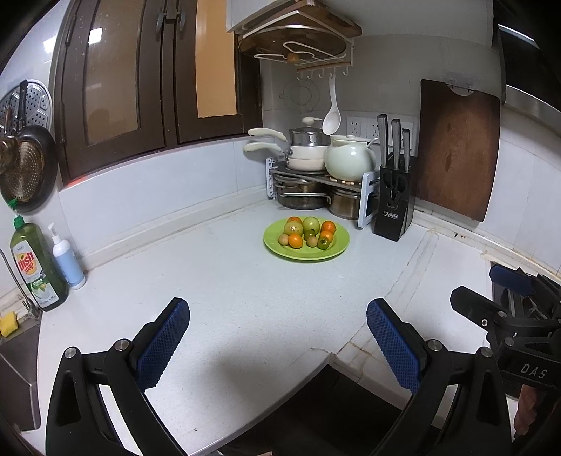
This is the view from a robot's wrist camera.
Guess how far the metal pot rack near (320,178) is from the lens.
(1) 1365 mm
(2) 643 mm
2
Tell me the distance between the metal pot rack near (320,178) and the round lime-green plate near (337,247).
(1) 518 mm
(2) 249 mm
2
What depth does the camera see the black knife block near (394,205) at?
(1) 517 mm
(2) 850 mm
1
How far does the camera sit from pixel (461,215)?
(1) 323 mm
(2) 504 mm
2
